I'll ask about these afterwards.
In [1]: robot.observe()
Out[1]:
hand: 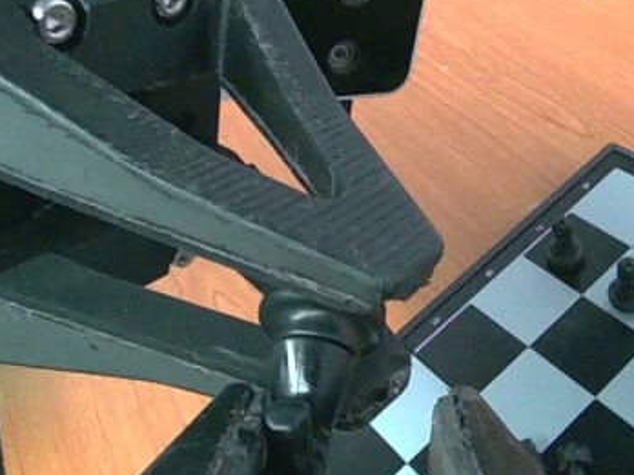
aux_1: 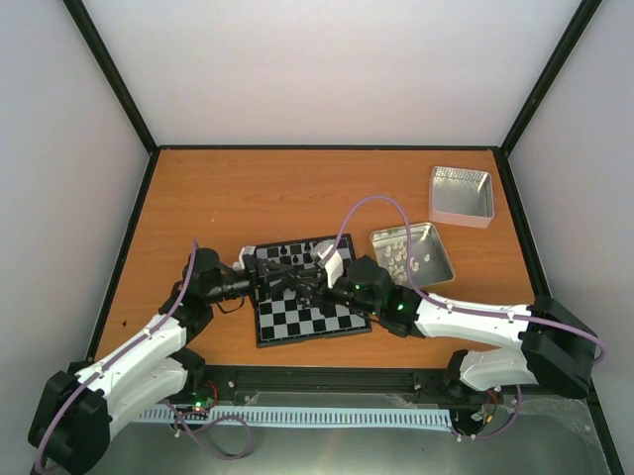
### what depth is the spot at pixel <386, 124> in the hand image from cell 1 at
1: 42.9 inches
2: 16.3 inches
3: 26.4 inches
2

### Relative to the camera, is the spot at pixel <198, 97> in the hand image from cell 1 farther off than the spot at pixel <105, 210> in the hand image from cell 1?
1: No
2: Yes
2

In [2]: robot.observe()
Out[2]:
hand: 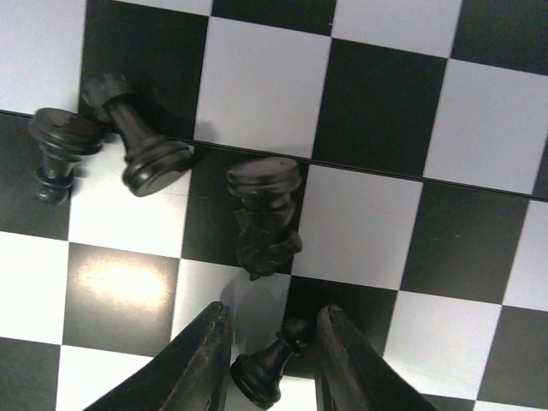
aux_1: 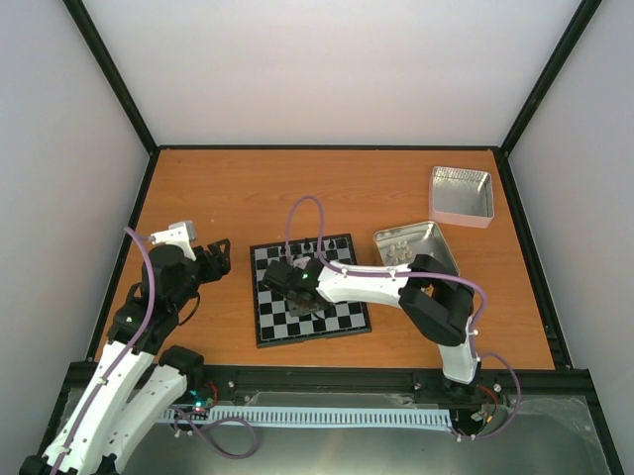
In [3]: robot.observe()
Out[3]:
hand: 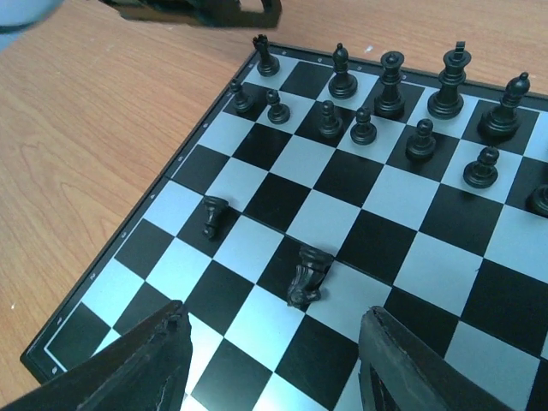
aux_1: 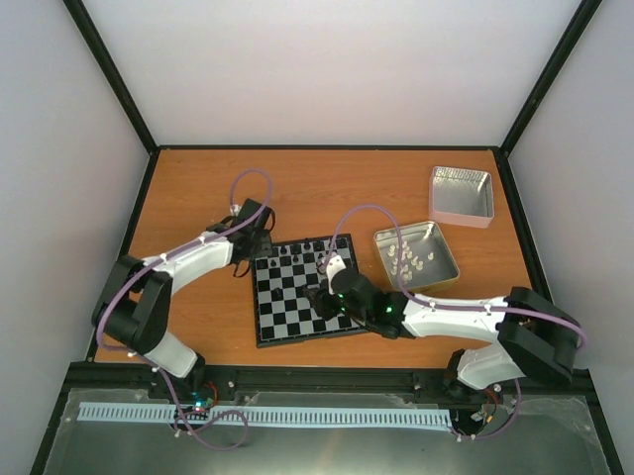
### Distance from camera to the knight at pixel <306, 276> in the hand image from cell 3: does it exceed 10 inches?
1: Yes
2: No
2

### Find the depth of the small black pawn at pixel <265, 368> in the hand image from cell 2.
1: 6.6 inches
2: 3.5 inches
2

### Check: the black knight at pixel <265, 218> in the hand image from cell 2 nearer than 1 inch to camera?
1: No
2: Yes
1

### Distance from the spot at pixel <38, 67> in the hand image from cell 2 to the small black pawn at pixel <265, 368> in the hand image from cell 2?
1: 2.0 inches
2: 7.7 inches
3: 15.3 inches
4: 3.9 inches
4

